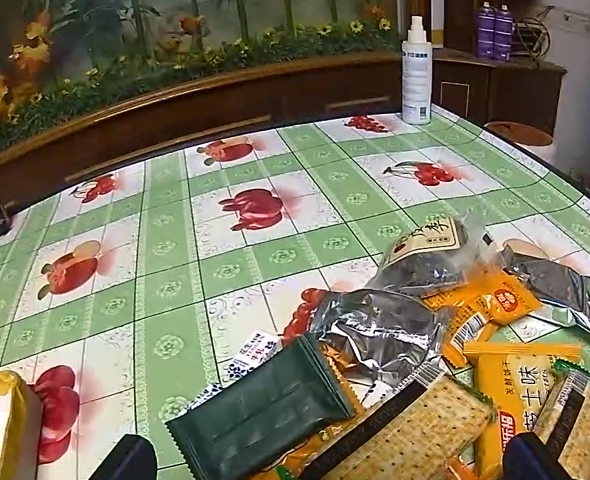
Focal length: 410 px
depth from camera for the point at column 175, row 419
Close to 20.5 centimeters.
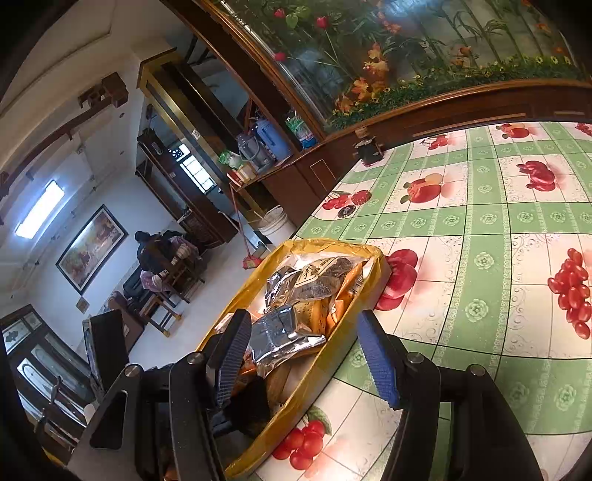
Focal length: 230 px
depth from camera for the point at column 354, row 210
Close to 40.7 centimeters.
